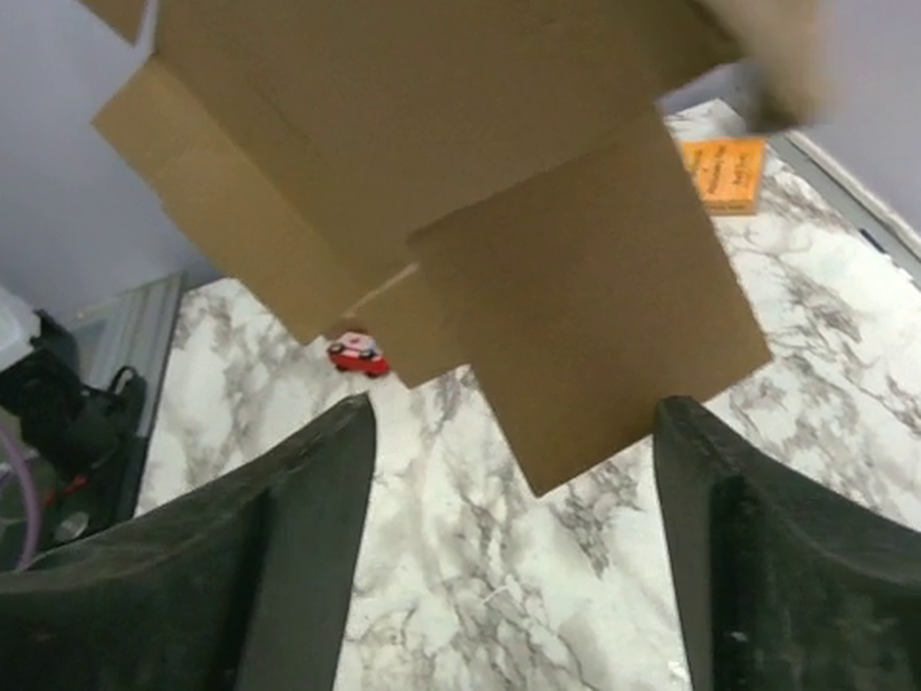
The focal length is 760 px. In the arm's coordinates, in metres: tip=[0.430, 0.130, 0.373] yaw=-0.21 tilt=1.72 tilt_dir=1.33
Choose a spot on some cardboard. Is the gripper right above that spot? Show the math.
Cardboard: at (590, 317)
Where the gripper would land: (527, 439)
Offset right in the picture: about 0.017 m
Offset up in the picture: about 0.015 m
Picture right, in the arm's axes = (cos(yaw), sin(yaw)) = (cos(-0.21), sin(-0.21)) = (0.978, -0.208)
Picture up, in the arm's axes = (-sin(yaw), cos(yaw)) = (0.208, 0.978)
Move = offset right * picture right + offset up * picture up = 0.017 * (0.978, -0.208) + 0.015 * (0.208, 0.978) = (0.020, 0.011) m
New position = tip + move = (0.430, 0.130) + (0.020, 0.011) = (0.450, 0.141) m
Length of the move = sqrt(0.020^2 + 0.011^2) = 0.023 m
Lined up (within 0.02 m)? 0.023 >= 0.02, so no
